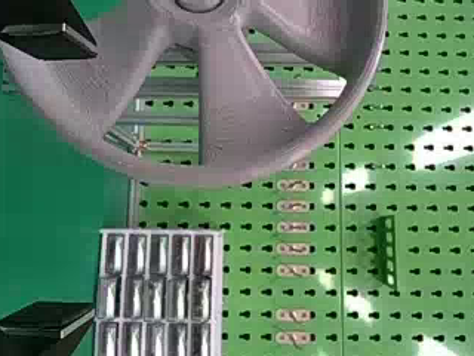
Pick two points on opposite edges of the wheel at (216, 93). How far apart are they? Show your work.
Physical span ≈ 23.7 cm
Edges: (22, 93), (363, 93)
Span in the image = 363 - 22 = 341 px
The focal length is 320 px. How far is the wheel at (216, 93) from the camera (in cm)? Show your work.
Depth = focal length · physical span / span in the image = 320 · 23.7 / 341 = 22.2 cm
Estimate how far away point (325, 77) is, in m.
0.812
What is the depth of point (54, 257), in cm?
47.1
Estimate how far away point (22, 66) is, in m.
0.216
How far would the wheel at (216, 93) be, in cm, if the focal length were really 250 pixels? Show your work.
Depth = focal length · physical span / span in the image = 250 · 23.7 / 341 = 17.4 cm
